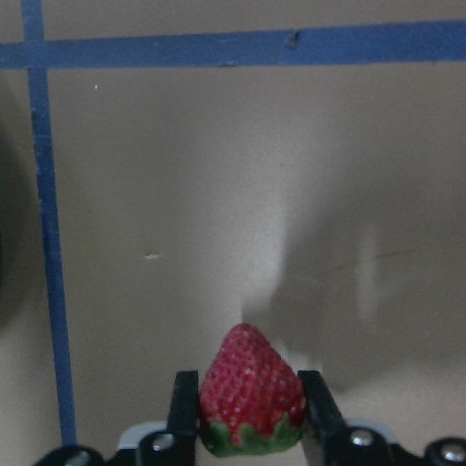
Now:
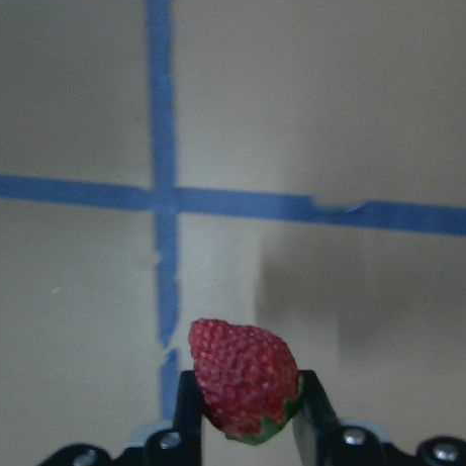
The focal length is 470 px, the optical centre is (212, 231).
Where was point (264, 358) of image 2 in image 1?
moved
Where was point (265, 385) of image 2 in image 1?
moved
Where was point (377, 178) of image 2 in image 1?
out of view
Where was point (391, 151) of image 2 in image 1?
out of view
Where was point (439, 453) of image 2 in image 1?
on the gripper
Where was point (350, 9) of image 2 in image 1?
out of view
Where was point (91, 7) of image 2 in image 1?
out of view
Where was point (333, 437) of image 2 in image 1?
on the gripper
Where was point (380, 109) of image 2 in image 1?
out of view
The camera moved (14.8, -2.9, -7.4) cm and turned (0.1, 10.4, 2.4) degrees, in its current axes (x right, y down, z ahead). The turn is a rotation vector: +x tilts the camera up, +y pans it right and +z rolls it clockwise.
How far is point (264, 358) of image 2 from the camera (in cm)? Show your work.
In image 1: it moved, so can't triangulate
Depth ~ 13.3 cm
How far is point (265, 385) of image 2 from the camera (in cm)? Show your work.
In image 1: it moved, so can't triangulate
Depth ~ 13.0 cm
